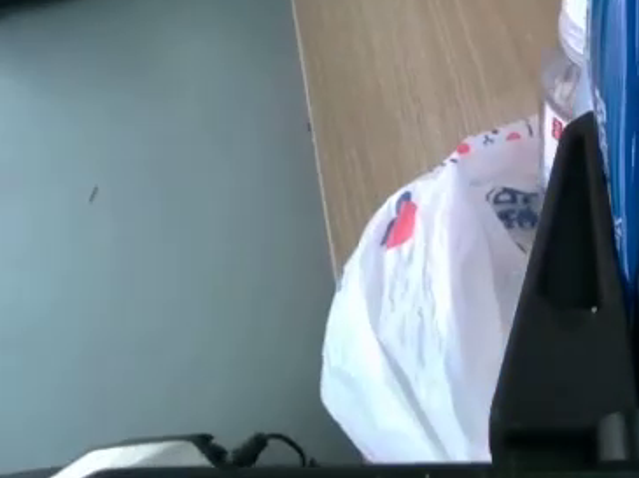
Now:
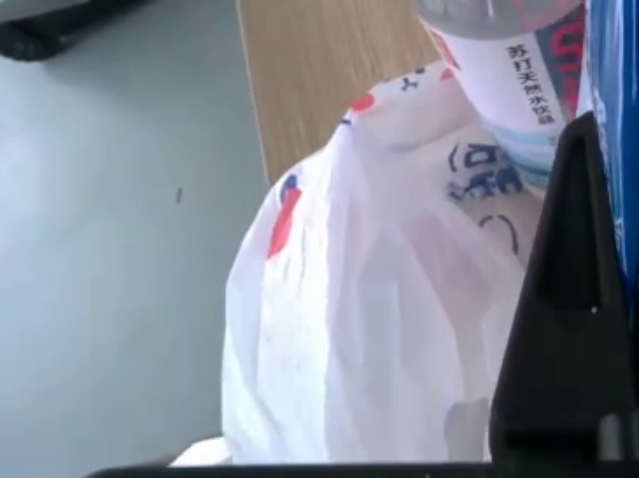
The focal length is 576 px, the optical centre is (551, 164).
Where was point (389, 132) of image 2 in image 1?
[473, 172]
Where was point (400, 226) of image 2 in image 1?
[482, 238]
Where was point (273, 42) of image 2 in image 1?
[332, 81]
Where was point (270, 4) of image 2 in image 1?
[329, 49]
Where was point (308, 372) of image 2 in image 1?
[430, 325]
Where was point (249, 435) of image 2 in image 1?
[365, 370]
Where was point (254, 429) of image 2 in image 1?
[371, 366]
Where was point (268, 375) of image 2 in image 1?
[390, 328]
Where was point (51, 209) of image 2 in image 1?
out of view
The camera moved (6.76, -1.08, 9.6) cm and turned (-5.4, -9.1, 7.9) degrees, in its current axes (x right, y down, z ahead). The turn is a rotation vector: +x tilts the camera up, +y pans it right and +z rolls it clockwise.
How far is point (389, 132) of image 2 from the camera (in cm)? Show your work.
In image 1: (473, 172)
Lens distortion: small
With the camera's turn undone = (473, 172) rotated by (5.4, 9.1, -7.9) degrees = (563, 122)
Parallax in x = 563 - 389 = 174 px
Pixels from centre = 563 - 551 = 12 px
Depth = (focal length * move right - pixels from centre * move ahead) / parallax = (576 * 6.76 - 12 * 9.6) / 174 = (3893.76 - 115.2) / 174 = 3778.56 / 174 = 21.7 cm
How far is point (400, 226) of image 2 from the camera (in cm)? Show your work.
In image 1: (482, 238)
Lens distortion: small
With the camera's turn undone = (482, 238) rotated by (5.4, 9.1, -7.9) degrees = (581, 186)
Parallax in x = 581 - 400 = 181 px
Pixels from centre = 581 - 551 = 30 px
Depth = (focal length * move right - pixels from centre * move ahead) / parallax = (576 * 6.76 - 30 * 9.6) / 181 = (3893.76 - 288) / 181 = 3605.76 / 181 = 19.9 cm
